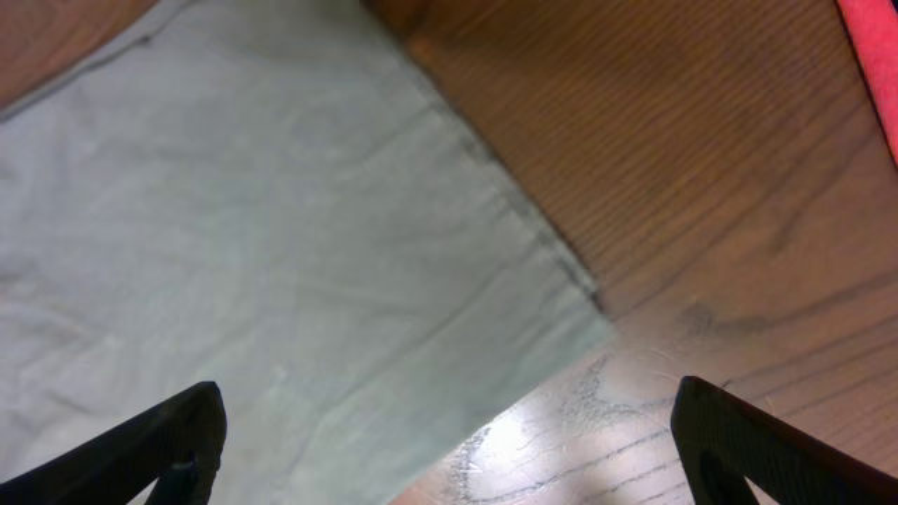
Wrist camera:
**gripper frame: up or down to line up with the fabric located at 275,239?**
down

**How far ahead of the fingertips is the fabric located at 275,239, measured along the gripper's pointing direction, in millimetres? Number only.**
155

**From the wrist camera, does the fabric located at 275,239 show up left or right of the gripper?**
left

